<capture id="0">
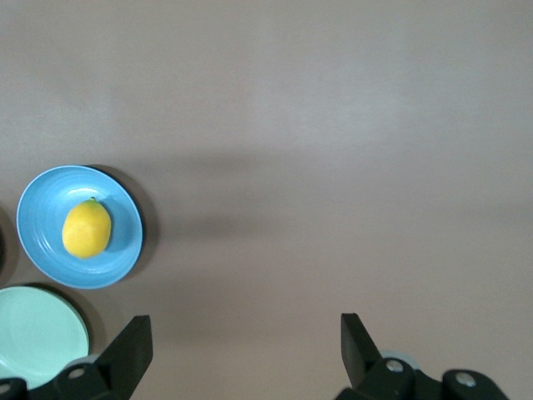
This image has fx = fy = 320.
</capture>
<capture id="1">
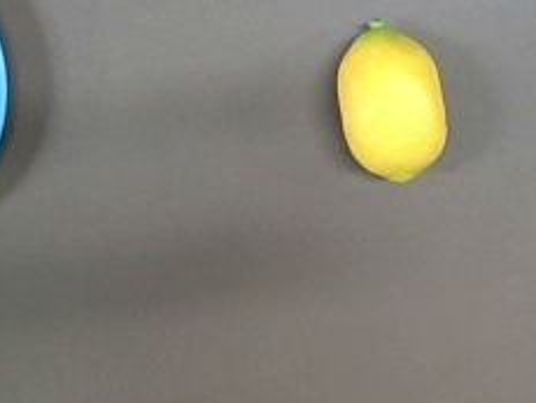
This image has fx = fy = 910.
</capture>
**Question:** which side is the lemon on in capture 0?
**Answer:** Left

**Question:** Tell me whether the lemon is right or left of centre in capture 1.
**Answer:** Right

